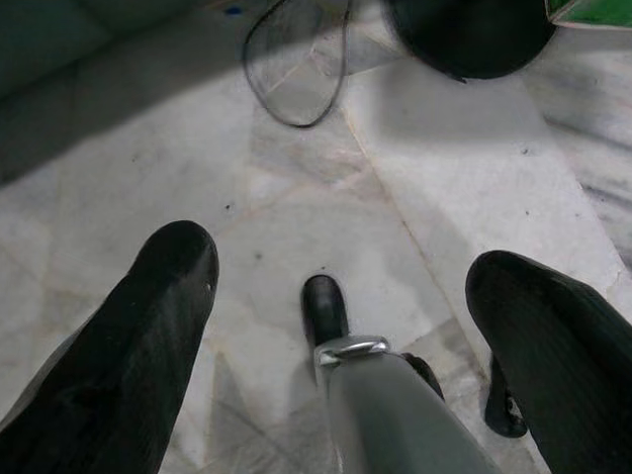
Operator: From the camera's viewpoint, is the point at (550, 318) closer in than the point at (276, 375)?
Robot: yes
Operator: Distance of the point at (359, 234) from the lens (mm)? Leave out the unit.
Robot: 651
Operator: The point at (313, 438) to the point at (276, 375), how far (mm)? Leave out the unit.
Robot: 113
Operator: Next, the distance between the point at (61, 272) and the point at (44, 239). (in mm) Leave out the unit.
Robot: 59
